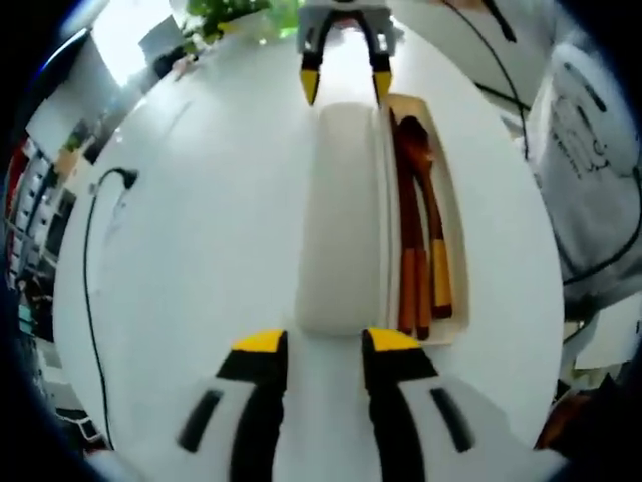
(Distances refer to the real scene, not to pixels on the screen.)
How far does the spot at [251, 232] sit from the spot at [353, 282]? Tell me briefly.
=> It's about 9.1 centimetres.
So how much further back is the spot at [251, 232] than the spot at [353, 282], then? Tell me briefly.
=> The gap is 2.3 centimetres.
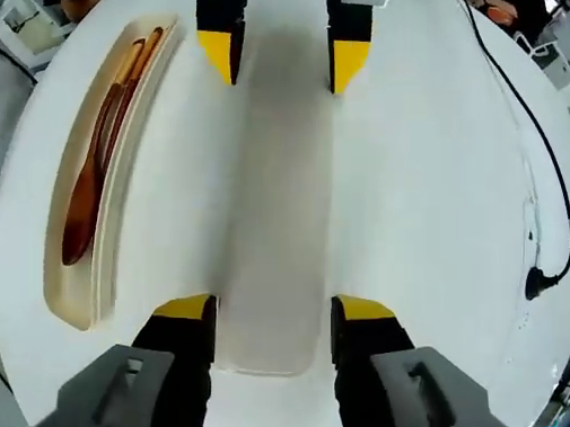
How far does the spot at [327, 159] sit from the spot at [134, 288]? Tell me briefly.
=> It's about 14.5 centimetres.
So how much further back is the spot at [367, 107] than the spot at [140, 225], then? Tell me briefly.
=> The gap is 2.4 centimetres.
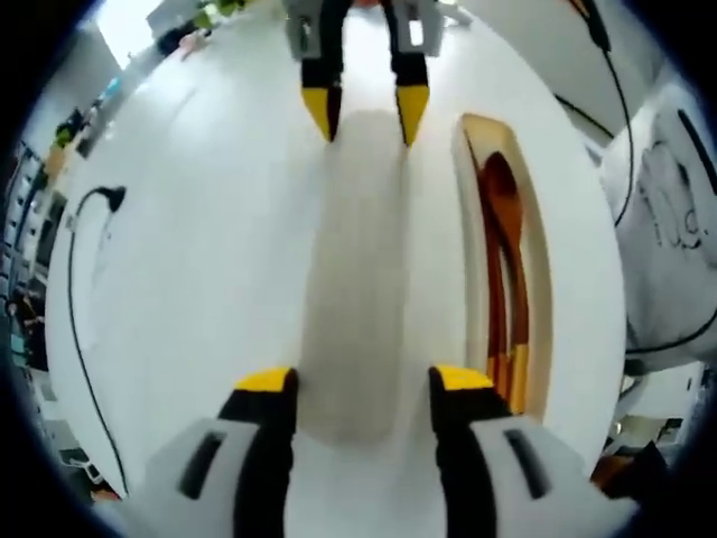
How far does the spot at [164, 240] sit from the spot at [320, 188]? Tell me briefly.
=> It's about 14.7 centimetres.
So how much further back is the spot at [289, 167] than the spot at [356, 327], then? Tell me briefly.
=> The gap is 2.7 centimetres.
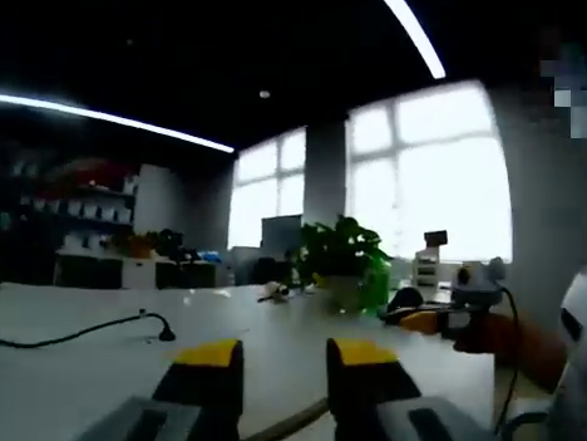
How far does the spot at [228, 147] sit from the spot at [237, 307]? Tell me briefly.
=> It's about 392.0 centimetres.
